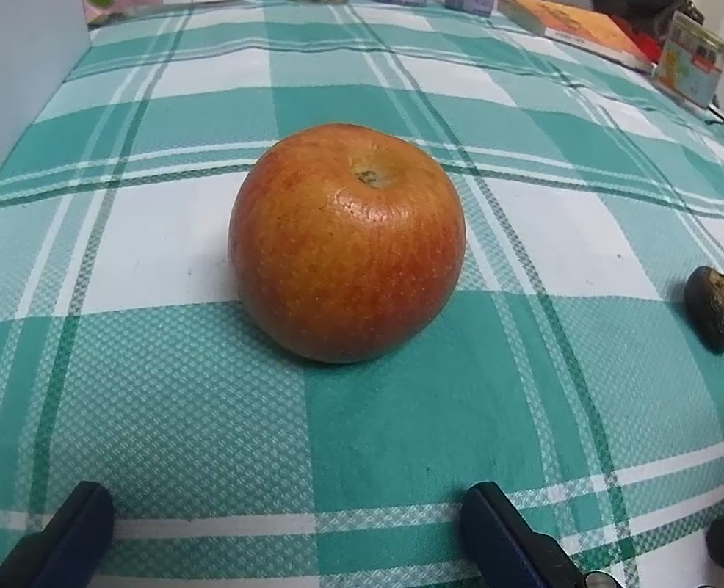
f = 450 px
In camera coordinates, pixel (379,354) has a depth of 13 cm.
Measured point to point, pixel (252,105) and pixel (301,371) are 18 cm apart.
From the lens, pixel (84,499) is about 8 cm away.
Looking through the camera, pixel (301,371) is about 13 cm away.
